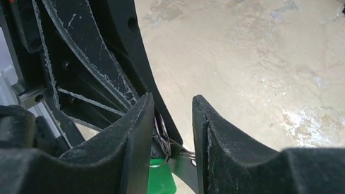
gap fingertips the green-headed key located at 165,182 - 5.4 cm
